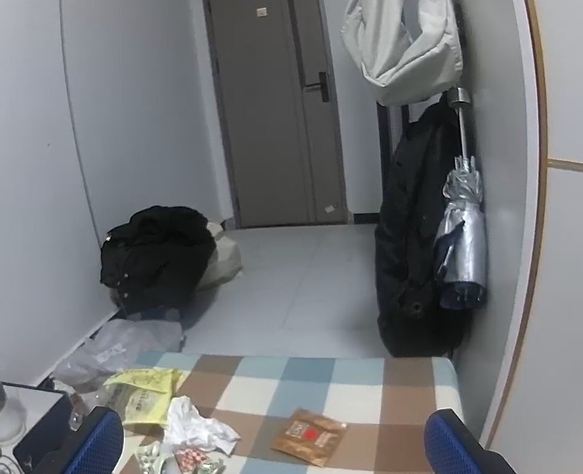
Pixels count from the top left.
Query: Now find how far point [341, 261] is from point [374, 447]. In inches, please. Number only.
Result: 65.5
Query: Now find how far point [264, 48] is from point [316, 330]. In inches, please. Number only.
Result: 79.5
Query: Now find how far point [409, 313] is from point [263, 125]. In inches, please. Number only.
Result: 89.2
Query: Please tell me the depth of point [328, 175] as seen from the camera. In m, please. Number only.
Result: 2.624
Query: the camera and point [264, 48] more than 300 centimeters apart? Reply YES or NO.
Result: NO
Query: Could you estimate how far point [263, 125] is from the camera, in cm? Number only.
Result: 260.2
